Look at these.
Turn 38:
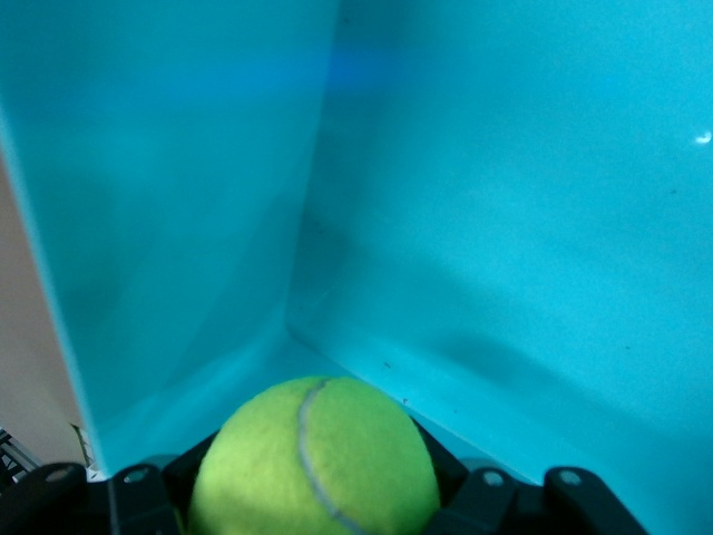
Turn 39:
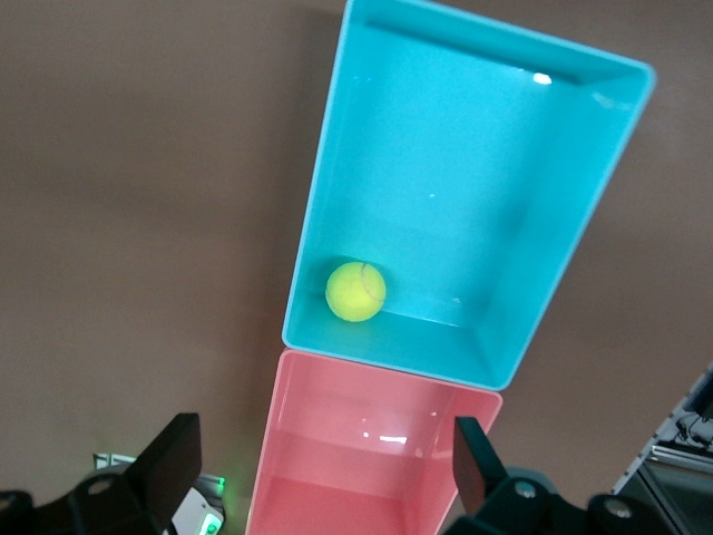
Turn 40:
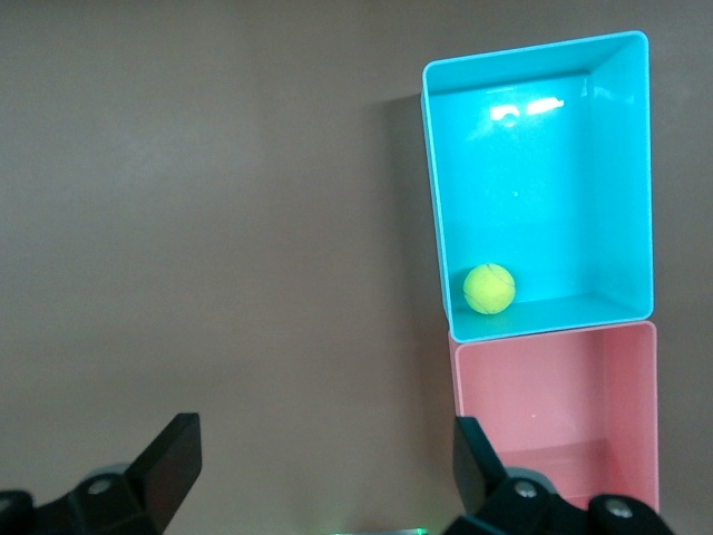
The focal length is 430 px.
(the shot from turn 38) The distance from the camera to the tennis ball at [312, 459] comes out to 9.7cm.
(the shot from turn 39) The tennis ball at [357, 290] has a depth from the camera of 44.8cm.
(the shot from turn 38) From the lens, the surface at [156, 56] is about 9.7cm away.
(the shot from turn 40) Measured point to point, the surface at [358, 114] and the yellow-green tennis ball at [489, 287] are 28.1cm apart.
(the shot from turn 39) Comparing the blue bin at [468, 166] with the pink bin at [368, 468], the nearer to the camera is the blue bin.
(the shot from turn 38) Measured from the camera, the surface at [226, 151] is 13.2cm away.
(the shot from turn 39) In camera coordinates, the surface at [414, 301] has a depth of 51.4cm.
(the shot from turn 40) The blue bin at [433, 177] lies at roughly 49.6cm from the camera.
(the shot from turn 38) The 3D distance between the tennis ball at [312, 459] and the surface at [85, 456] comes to 61.0cm.
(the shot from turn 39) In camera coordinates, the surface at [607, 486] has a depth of 63.5cm.
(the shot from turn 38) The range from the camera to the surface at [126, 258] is 12.0cm.
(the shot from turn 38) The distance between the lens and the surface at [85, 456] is 55.6cm.
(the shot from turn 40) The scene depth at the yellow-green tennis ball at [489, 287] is 54.9cm.
